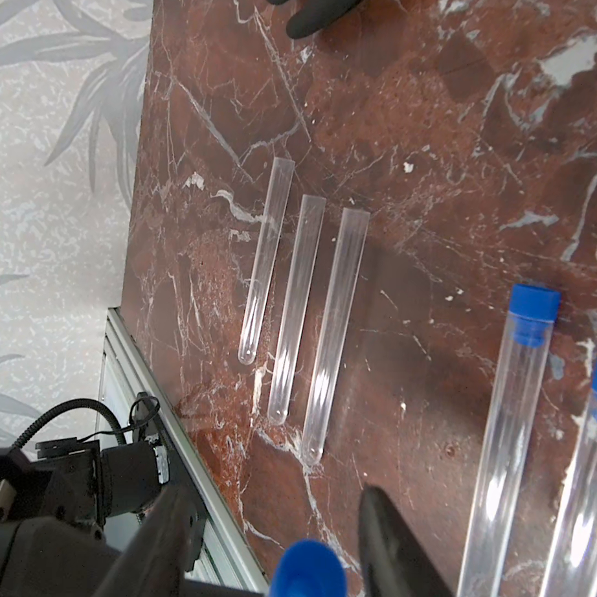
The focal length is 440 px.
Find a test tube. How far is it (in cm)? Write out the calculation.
Position in the image: (281, 169)
Edge pixels: (244, 363), (285, 158)
Apparent span = sqrt((285 - 244)**2 + (363 - 158)**2) = 209 px
True span ~ 14.9 cm
Depth = focal length * true span / apparent span = 440 * 14.9 / 209 = 31.4 cm
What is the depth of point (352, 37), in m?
0.260
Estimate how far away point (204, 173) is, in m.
0.430
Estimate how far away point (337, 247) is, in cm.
26.2
